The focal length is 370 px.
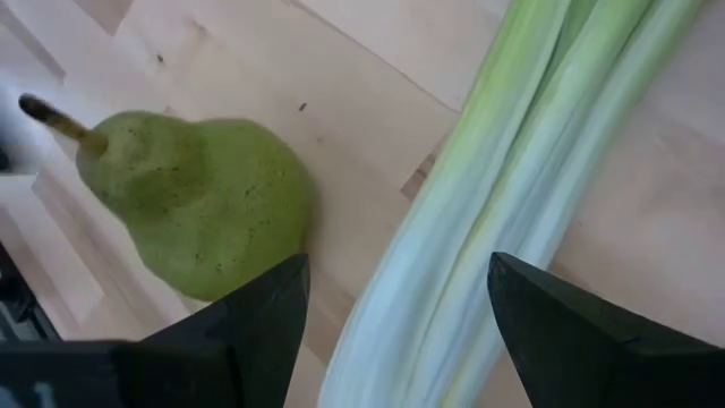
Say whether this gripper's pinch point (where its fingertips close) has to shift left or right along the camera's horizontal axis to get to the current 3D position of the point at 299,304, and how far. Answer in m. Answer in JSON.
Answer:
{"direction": "left", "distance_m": 0.027}

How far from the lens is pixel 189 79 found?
0.226 meters

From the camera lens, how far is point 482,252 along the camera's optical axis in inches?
4.90

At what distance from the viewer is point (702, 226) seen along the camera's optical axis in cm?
13.0

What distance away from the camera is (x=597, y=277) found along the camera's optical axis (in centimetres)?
14.2

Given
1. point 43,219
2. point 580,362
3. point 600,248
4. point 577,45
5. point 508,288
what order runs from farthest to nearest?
point 43,219 → point 600,248 → point 577,45 → point 508,288 → point 580,362

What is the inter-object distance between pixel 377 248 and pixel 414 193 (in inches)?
1.24

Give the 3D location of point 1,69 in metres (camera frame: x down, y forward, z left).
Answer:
(-0.111, 0.306, 0.303)

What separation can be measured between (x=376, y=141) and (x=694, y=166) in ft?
0.404

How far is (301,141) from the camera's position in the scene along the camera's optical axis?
194 millimetres

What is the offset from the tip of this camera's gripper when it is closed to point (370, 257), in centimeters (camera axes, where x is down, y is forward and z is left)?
(0.8, 6.9, 0.8)

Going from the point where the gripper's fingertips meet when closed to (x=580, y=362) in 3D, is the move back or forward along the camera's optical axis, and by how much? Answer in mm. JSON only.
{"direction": "back", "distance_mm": 43}

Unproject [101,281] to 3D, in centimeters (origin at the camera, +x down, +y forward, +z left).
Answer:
(5.4, 25.4, 18.3)

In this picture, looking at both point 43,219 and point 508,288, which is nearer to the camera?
point 508,288

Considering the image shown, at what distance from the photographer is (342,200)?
185mm

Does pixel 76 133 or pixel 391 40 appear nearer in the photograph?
pixel 76 133

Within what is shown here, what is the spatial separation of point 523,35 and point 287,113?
0.122 metres

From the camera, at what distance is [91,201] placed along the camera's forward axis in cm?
26.0

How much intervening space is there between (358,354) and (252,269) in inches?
2.13

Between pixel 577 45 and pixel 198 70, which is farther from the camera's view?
pixel 198 70

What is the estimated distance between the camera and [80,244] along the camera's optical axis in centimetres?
26.3

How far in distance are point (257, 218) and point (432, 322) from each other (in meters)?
0.076

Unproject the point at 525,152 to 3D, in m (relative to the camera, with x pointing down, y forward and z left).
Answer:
(-0.017, 0.121, -0.053)

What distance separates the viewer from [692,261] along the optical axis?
131 mm

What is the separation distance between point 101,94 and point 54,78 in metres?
0.058

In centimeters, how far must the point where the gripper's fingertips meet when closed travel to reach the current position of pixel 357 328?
3.5

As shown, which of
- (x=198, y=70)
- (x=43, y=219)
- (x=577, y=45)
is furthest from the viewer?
(x=43, y=219)
